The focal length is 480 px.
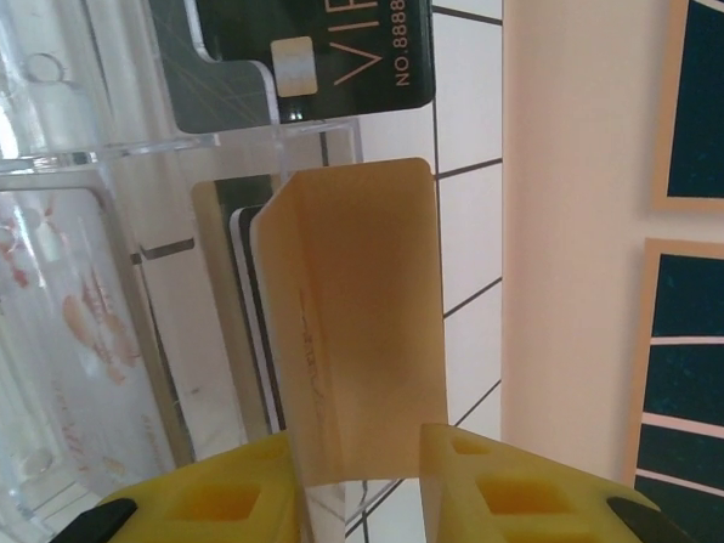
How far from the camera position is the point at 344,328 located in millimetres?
107

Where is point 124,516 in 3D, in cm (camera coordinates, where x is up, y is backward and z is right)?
(-3.1, -6.0, -3.0)

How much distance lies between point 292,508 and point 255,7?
85 mm

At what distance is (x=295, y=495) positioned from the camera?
0.070 metres

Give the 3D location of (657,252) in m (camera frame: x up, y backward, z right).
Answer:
(0.015, -0.360, 0.222)

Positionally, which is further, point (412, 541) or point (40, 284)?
point (412, 541)

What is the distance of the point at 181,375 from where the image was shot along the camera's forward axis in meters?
0.187

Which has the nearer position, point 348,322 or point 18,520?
point 348,322

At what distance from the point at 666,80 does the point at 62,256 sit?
37.3cm

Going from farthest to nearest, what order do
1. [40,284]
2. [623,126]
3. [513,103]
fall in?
[513,103]
[623,126]
[40,284]

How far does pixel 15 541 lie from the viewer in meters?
0.151

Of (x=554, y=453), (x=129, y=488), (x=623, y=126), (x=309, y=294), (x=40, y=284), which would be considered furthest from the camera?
(x=554, y=453)

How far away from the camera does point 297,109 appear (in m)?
0.095

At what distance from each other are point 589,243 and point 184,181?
1.070 ft

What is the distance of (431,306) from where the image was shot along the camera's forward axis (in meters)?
0.106

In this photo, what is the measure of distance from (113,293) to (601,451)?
43.3 cm

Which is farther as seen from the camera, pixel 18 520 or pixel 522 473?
pixel 18 520

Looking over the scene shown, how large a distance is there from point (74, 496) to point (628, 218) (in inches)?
15.07

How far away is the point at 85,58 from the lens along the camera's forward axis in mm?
148

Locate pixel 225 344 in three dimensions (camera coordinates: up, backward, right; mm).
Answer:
(-30, -200, -57)

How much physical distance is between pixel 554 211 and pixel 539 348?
4.96 inches

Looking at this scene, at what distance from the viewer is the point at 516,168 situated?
0.395m

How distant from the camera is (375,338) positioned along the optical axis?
4.25 inches
